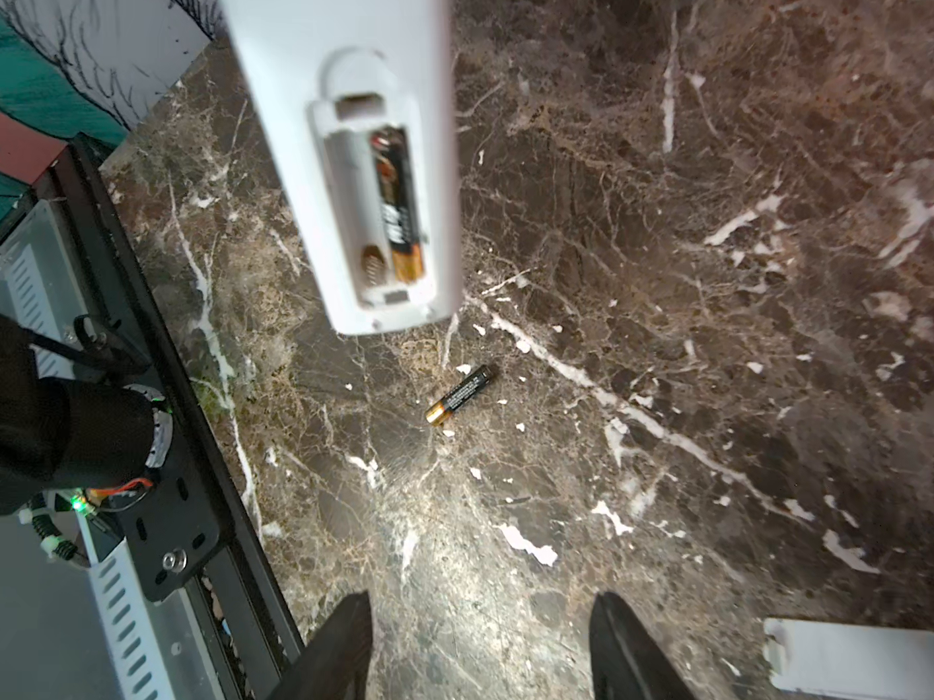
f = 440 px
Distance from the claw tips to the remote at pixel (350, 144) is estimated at 111 mm.
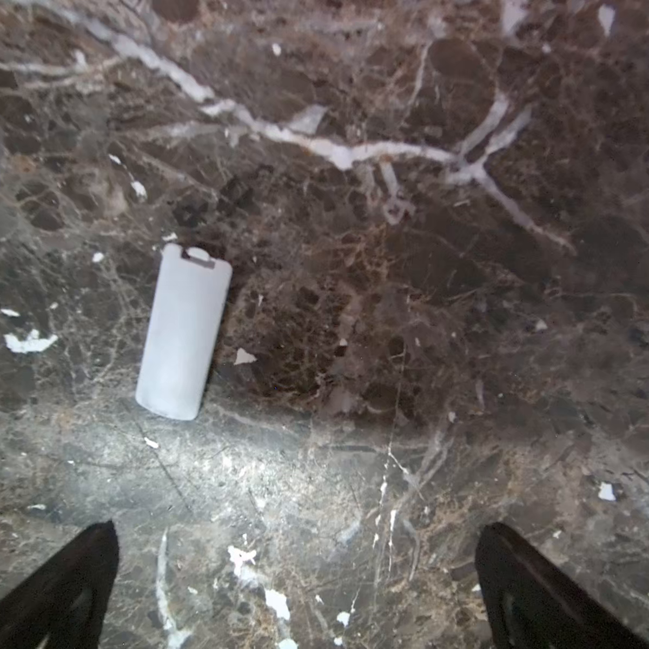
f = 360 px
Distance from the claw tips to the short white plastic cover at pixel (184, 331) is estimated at 75 mm.
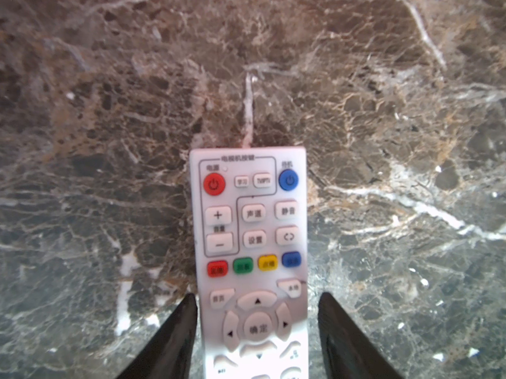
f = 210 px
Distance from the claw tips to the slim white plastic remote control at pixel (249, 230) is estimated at 34 mm.
